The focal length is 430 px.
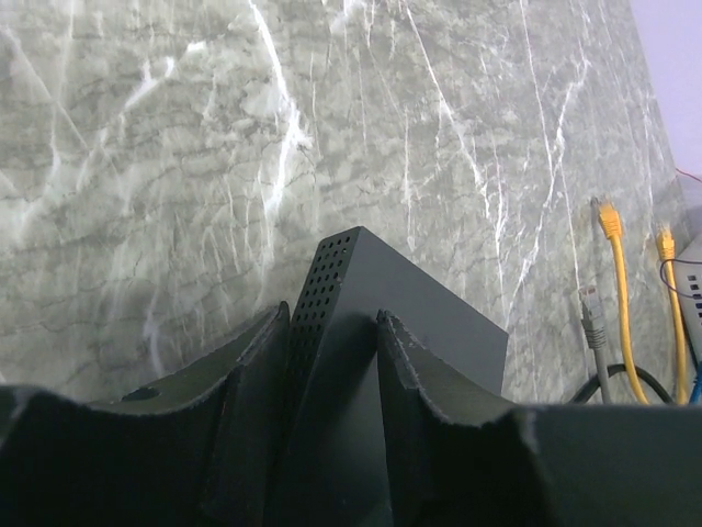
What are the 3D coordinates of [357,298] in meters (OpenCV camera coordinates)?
(0.003, 0.011, 0.150)

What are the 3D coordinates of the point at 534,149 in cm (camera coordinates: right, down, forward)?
(13.6, -8.5, 31.3)

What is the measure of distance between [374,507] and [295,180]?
4.85 inches

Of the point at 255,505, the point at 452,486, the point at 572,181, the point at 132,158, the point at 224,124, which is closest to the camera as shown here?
the point at 452,486

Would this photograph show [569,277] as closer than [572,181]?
Yes

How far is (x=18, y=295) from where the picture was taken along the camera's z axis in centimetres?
10.9

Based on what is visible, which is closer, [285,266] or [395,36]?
[285,266]

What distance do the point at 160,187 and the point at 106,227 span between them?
0.84 inches

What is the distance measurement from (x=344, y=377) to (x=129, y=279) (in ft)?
0.24

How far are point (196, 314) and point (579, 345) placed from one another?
0.28 metres

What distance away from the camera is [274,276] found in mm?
158

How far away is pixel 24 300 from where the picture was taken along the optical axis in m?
0.11

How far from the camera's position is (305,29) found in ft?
0.62

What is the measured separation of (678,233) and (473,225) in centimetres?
44.8

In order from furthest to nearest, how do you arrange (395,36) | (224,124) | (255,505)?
(395,36) → (224,124) → (255,505)

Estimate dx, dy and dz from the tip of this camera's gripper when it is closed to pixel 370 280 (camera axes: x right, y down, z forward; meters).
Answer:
(0.013, -0.013, 0.007)

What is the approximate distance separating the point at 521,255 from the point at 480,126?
85 millimetres

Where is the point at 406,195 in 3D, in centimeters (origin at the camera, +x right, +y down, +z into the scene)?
(2.8, -3.5, 21.3)

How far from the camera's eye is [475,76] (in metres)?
0.28

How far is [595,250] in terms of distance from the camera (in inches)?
13.88

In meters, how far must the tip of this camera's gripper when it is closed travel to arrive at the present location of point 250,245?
0.04

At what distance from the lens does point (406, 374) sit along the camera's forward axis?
0.289 feet

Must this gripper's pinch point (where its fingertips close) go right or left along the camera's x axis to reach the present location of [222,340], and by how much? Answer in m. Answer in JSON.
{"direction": "left", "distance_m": 0.036}

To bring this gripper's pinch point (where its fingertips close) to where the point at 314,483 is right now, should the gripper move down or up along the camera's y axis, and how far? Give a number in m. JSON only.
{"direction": "down", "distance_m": 0.048}

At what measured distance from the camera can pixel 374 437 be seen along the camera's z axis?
0.487ft

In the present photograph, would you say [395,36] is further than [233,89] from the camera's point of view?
Yes

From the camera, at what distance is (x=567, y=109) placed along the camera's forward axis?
14.58 inches
